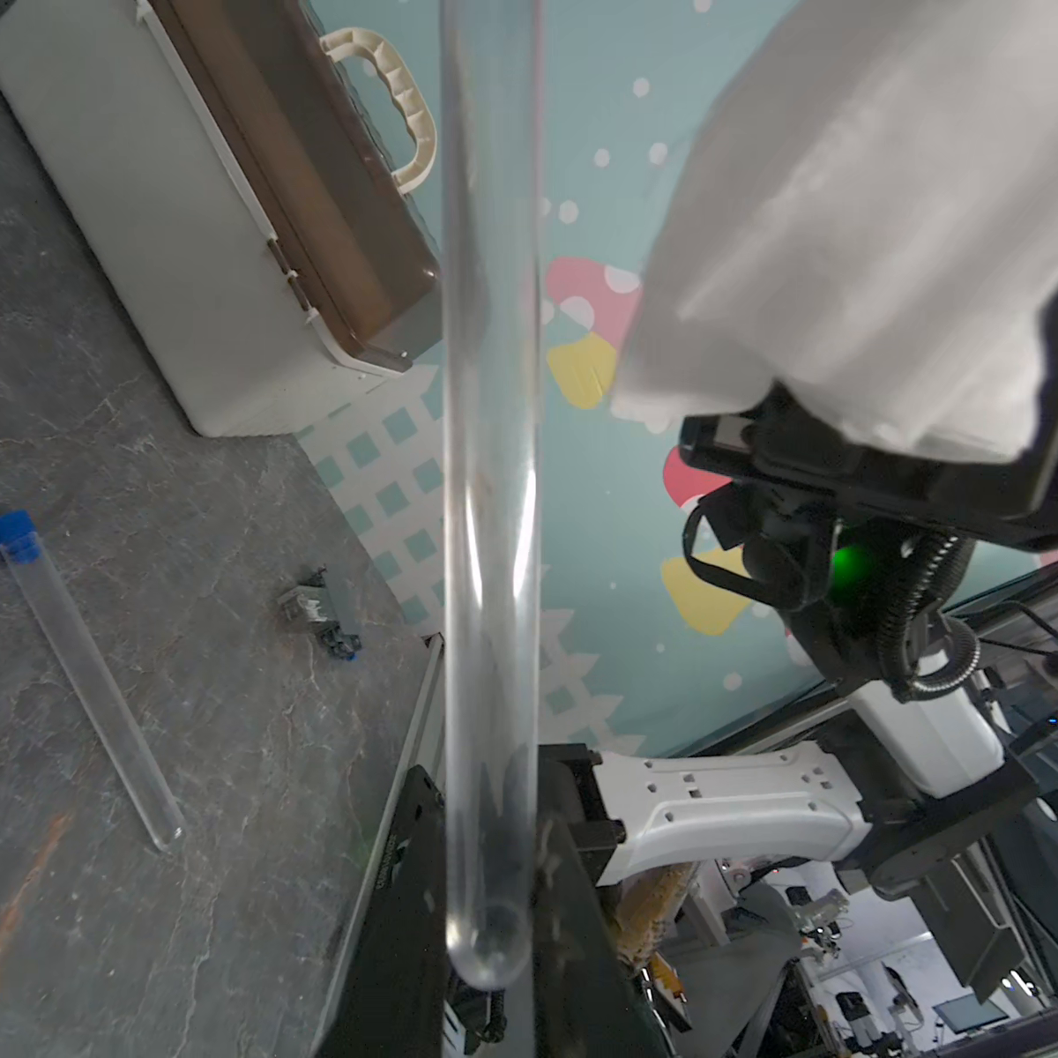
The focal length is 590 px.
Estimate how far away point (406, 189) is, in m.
0.463
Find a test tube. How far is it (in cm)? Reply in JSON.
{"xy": [13, 534], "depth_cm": 26.4}
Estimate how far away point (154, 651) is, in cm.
31.4
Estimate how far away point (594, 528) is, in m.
0.648
